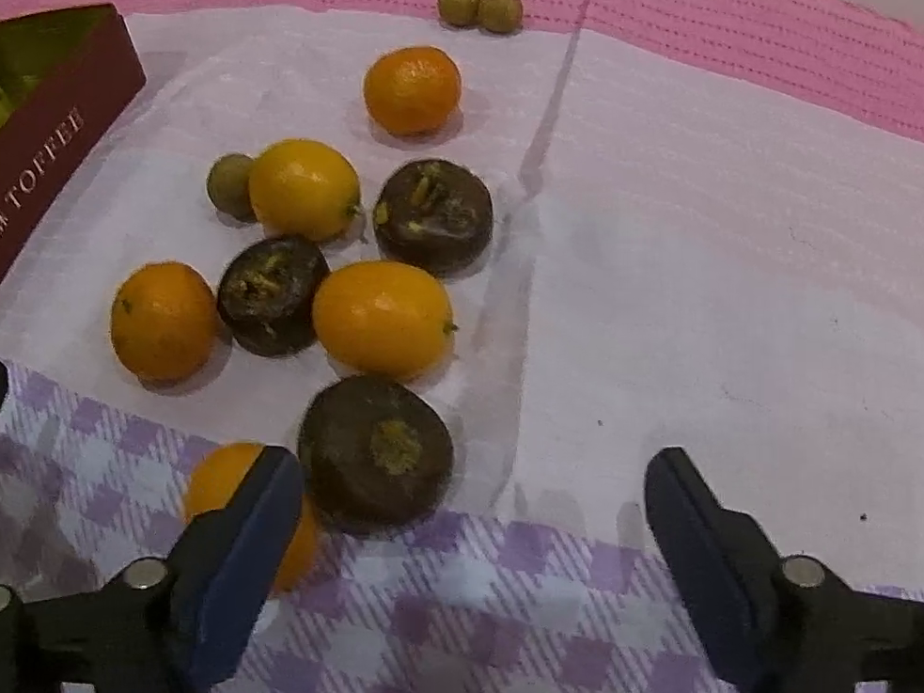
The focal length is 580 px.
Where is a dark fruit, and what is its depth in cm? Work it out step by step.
Pixel: (374, 448)
Endpoints: (355, 375), (396, 529)
Size in pixels = sqrt((396 - 355)^2 + (529 - 375)^2) = 159 px
Real size ≈ 4.2 cm
Distance = focal length * real size / size in pixels = 580 * 4.2 / 159 = 15.3 cm
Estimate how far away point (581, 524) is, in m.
0.146
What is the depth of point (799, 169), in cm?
23.6
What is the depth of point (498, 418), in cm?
16.9
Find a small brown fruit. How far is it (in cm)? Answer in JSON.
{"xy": [500, 11], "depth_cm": 27.5}
